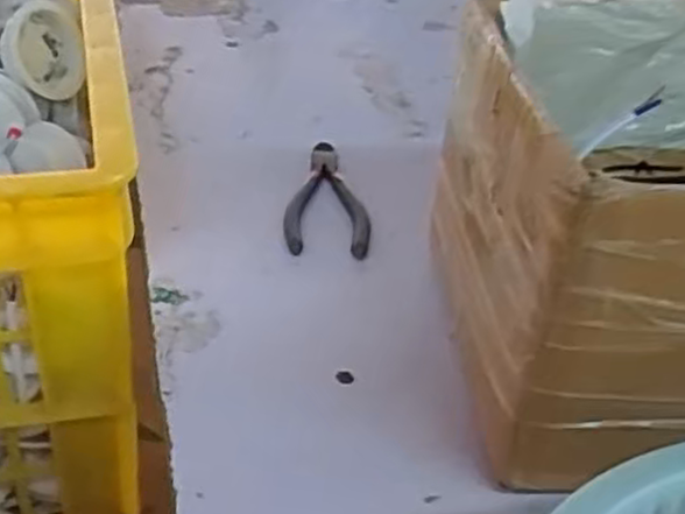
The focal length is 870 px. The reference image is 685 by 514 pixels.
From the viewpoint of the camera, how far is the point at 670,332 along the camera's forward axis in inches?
12.80

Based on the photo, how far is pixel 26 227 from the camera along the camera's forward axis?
45.5 cm

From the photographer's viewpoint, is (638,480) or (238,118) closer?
(638,480)

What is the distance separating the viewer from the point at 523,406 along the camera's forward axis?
13.86 inches

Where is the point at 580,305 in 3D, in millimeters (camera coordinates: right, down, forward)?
(83, 17, 315)

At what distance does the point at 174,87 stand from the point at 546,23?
35.0 cm

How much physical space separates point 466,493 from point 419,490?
0.066 feet

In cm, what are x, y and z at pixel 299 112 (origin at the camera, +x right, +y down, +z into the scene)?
(-3.3, -11.0, 66.9)

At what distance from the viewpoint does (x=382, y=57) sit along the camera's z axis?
73.9 cm

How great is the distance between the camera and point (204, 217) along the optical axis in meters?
0.550

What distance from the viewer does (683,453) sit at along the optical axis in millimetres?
282

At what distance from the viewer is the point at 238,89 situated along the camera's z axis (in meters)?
0.703

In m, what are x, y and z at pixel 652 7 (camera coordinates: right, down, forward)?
(0.148, -0.119, 0.438)

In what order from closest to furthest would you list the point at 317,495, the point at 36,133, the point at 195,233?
the point at 317,495
the point at 195,233
the point at 36,133

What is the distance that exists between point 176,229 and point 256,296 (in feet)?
0.267

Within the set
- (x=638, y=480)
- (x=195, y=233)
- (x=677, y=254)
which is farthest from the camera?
(x=195, y=233)

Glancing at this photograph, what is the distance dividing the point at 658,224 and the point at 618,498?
0.089 m

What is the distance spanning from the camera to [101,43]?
1.863 ft

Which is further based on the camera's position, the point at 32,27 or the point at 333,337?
the point at 32,27

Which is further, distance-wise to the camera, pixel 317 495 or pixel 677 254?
pixel 317 495

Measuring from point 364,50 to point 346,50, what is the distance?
0.020 metres

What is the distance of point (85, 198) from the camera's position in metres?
0.445

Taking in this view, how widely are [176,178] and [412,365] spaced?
0.748 ft
